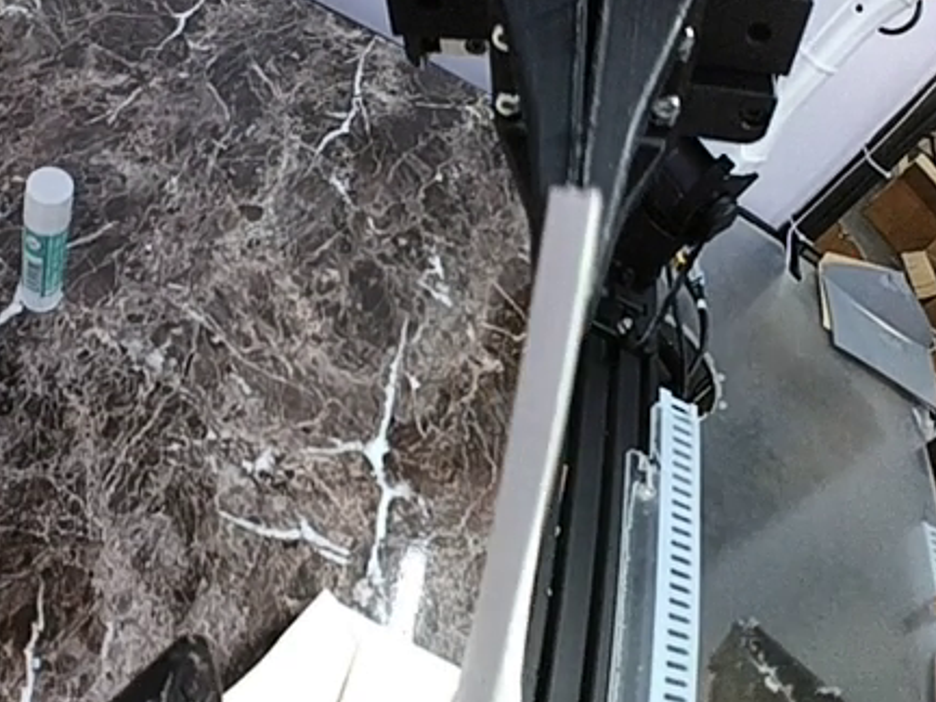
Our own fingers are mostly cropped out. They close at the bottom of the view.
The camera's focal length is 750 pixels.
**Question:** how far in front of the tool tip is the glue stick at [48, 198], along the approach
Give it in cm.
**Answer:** 22.9 cm

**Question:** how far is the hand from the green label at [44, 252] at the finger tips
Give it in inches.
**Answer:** 12.3 in

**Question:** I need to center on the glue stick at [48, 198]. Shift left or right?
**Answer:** Left

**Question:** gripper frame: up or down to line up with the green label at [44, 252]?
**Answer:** Down

